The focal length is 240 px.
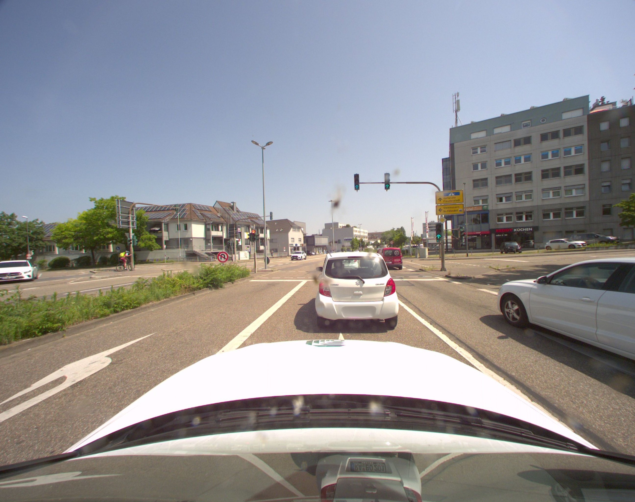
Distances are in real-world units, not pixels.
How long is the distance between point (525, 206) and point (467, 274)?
1452 inches

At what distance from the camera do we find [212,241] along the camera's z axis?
161 feet

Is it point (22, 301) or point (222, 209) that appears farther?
point (222, 209)

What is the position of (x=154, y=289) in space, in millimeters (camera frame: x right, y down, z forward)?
(-5188, 1218, 7351)

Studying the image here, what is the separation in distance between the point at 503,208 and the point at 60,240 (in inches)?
3011

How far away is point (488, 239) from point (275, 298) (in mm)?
48879

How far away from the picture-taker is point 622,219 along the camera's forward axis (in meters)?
30.2

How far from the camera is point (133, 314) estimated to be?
597 cm

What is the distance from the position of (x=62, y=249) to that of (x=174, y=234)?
26.5 m

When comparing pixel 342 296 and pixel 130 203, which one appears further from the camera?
pixel 130 203

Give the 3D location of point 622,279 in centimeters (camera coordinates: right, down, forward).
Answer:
(379, 37, 300)

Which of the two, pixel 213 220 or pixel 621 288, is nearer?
pixel 621 288

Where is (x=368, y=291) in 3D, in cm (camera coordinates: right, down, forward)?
(86, 76, 443)

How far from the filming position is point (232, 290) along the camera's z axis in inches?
379

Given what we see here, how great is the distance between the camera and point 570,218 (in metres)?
36.9

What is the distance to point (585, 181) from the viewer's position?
36003mm

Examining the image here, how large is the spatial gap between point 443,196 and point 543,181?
35.6 meters

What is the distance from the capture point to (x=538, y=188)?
38563 millimetres

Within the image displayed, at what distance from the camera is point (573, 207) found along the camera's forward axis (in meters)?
36.8

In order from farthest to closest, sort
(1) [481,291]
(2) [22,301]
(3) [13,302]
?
(1) [481,291] > (2) [22,301] > (3) [13,302]

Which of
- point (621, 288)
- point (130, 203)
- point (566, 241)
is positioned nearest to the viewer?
point (621, 288)

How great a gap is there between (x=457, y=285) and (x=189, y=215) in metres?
47.6

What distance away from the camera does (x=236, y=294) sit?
344 inches
